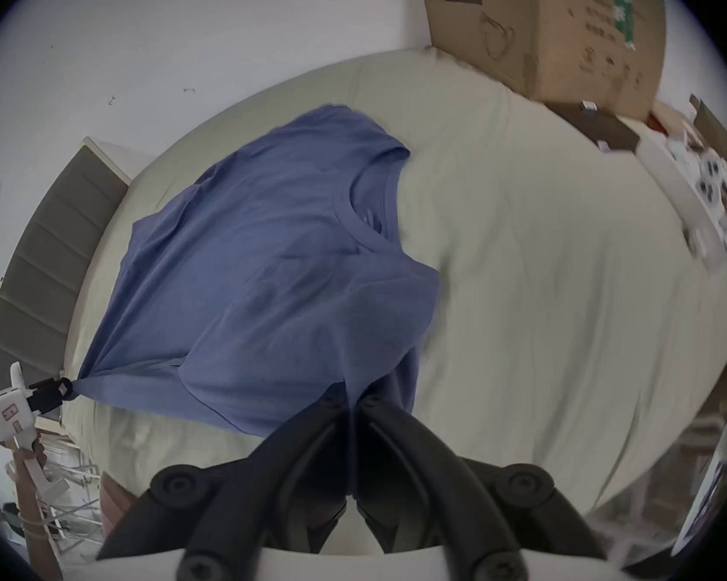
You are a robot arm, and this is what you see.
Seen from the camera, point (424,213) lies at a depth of 23.8 cm.
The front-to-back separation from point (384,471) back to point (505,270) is 12.5 cm.
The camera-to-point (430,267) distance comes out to 21.2 cm.
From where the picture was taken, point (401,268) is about 20.7 cm away.
